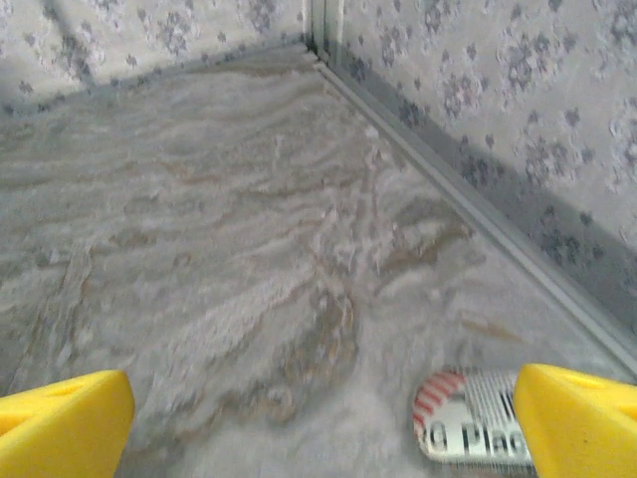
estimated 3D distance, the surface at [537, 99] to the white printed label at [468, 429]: 273 mm
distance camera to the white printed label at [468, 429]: 211 mm
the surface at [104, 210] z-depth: 345 mm
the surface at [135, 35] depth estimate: 450 mm
